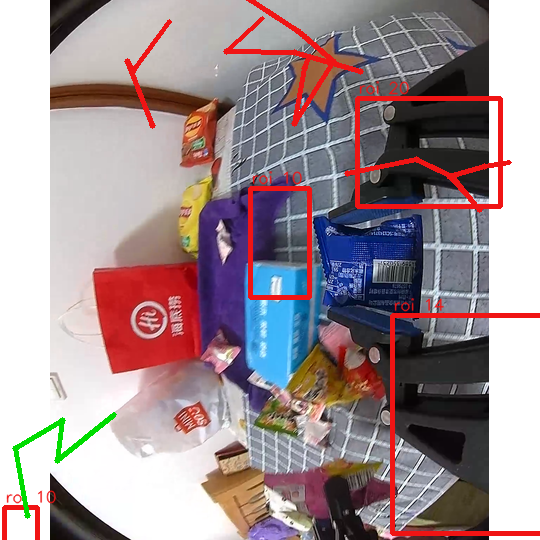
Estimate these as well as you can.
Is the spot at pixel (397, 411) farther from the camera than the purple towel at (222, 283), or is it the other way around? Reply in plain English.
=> Of the pair the spot at pixel (397, 411) and the purple towel at (222, 283), the one farther out is the purple towel at (222, 283).
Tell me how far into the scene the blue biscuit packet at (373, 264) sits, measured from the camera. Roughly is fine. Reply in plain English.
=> The range from the camera to the blue biscuit packet at (373, 264) is 4 inches.
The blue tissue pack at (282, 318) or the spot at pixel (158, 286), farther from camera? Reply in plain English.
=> Of the blue tissue pack at (282, 318) and the spot at pixel (158, 286), the more distant from the viewpoint is the spot at pixel (158, 286).
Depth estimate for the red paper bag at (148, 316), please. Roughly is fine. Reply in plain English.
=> Seen from the camera, the red paper bag at (148, 316) lies at a depth of 16 inches.
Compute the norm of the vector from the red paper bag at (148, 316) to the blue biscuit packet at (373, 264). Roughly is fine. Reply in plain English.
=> Measured in 3D, the distance from the red paper bag at (148, 316) to the blue biscuit packet at (373, 264) is 18 inches.
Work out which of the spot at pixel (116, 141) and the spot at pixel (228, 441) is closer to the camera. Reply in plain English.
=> Of the spot at pixel (116, 141) and the spot at pixel (228, 441), the lower depth value goes to the spot at pixel (116, 141).
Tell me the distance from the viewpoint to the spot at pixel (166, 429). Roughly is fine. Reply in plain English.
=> The z-distance from the camera to the spot at pixel (166, 429) is 14 inches.
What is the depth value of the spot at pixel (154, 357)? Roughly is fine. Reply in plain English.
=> The range from the camera to the spot at pixel (154, 357) is 16 inches.
